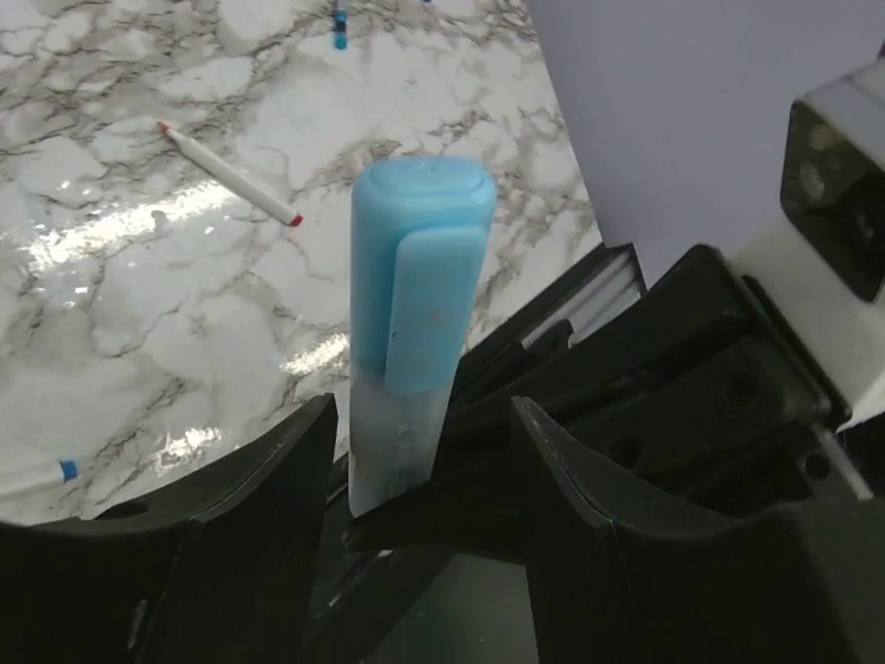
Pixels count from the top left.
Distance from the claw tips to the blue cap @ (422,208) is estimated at 8 centimetres.
